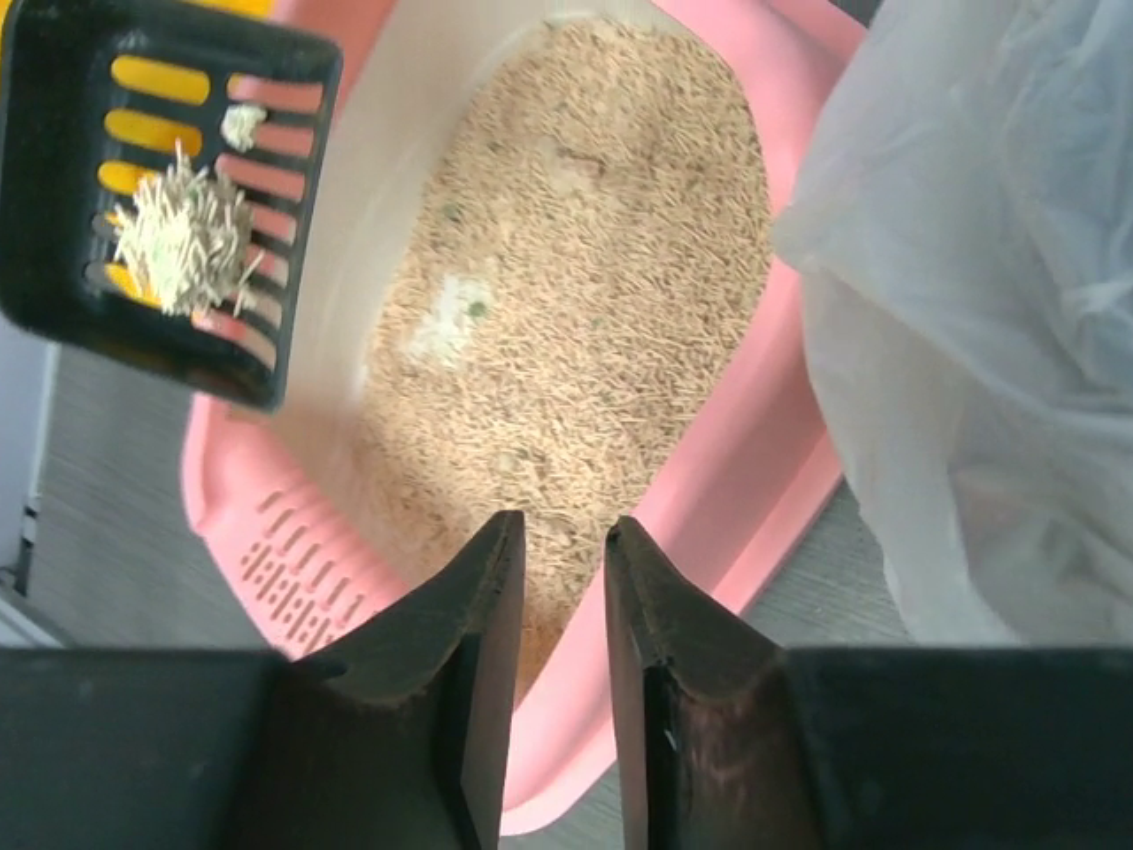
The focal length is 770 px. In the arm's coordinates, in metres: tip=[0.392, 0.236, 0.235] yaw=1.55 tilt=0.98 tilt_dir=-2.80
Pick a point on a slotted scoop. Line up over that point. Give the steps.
Slotted scoop: at (41, 142)
Going straight down, the gripper lands at: (691, 501)
Offset right in the image ≈ -0.169 m
Offset up in the image ≈ 0.105 m
Image right, in the arm's axes = (cos(yaw), sin(yaw)) = (cos(1.55), sin(1.55)) = (0.021, 1.000)
Image up, in the arm's axes = (-sin(yaw), cos(yaw)) = (-1.000, 0.021)
Move = offset right × image right + offset up × image up = -0.169 × (0.021, 1.000) + 0.105 × (-1.000, 0.021) = (-0.109, -0.167) m
Goal = tip + move = (0.392, 0.236) + (-0.109, -0.167) = (0.283, 0.069) m
Distance to move = √((-0.109)² + (-0.167)²) = 0.199 m
Already lined up (within 0.02 m)? 0.199 ≥ 0.02, so no
